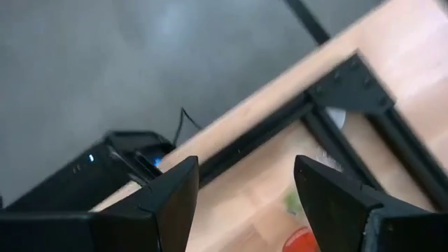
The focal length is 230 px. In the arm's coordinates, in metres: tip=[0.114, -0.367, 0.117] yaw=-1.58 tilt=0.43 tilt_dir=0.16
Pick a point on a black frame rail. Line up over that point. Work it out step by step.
Black frame rail: pixel (348, 90)
Where the gripper would land: (248, 153)
Gap right in the image ~ 0.093 m
Gap up in the image ~ 0.059 m
Image right, in the arm's axes = (cos(yaw), sin(yaw)) = (cos(-1.58), sin(-1.58)) = (-0.009, -1.000)
Image up, in the arm's axes = (-sin(yaw), cos(yaw)) = (1.000, -0.009)
Move = gap right * image right + gap up * image up = 0.093 * (-0.009, -1.000) + 0.059 * (1.000, -0.009) = (0.058, -0.094) m
Goal = tip + move = (0.114, -0.367) + (0.058, -0.094) = (0.172, -0.461) m
Length of the move = sqrt(0.058**2 + (-0.094)**2) = 0.110 m
Already lined up (within 0.02 m)? 0.110 >= 0.02, so no
